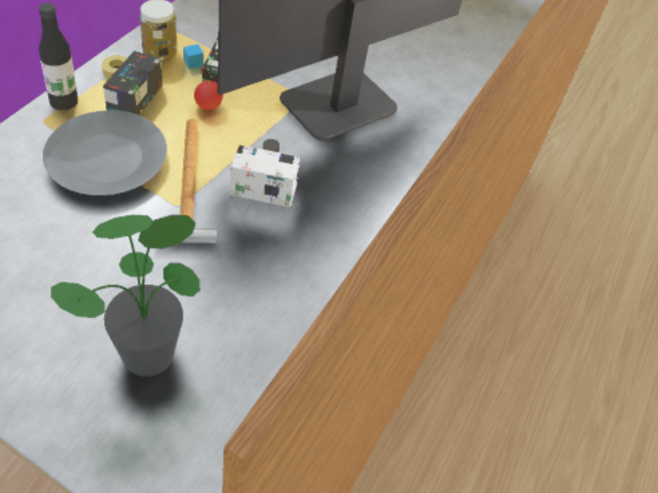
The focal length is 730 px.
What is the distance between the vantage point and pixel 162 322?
107.3 cm

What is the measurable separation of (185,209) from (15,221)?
30.6 centimetres

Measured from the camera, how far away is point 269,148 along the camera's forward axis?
4.702 feet

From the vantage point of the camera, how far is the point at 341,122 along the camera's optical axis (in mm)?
1537

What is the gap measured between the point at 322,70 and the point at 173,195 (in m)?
0.51

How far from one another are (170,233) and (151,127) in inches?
22.70

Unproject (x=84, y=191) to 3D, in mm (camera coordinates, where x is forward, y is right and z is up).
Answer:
(1315, -448, 100)

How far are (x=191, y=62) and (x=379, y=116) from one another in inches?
17.11

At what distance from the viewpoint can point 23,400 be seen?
1080mm

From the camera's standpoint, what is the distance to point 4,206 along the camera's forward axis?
4.266 ft

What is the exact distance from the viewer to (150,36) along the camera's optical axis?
1.56 m

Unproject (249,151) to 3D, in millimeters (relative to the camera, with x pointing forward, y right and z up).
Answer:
(1356, -149, 178)

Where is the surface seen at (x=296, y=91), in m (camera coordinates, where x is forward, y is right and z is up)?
(1.583, -0.071, 0.339)

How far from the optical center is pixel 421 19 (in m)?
1.54

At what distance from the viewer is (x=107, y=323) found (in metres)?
1.06

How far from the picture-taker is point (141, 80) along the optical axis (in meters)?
1.45

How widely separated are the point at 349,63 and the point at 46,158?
62.5cm
